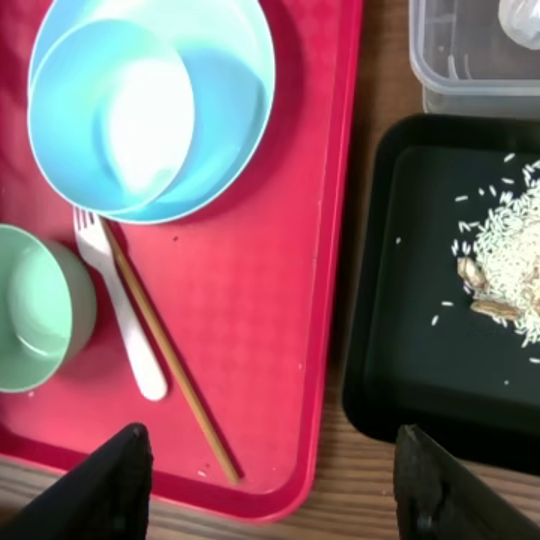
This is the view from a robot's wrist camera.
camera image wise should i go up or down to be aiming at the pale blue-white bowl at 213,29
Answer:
up
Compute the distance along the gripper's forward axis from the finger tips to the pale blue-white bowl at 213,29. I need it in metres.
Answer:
0.282
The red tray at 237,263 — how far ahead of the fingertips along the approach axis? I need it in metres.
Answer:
0.236
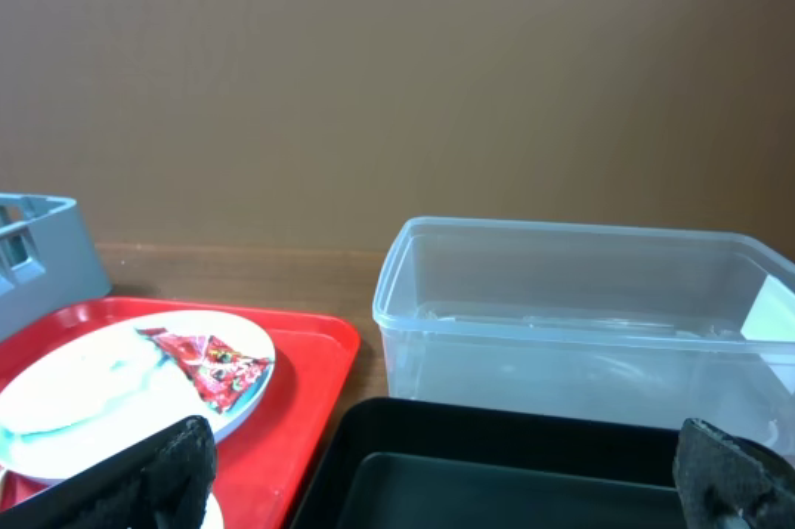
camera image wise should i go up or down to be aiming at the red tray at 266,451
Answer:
down
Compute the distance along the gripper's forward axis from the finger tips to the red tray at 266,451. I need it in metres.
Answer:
0.168
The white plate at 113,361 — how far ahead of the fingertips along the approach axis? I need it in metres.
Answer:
0.251
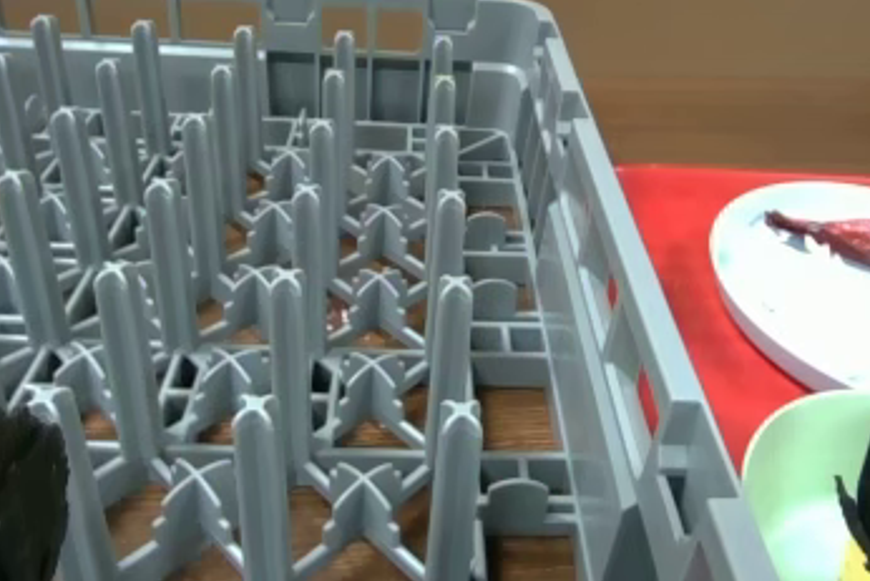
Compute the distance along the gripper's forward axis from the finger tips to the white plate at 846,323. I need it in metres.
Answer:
0.246
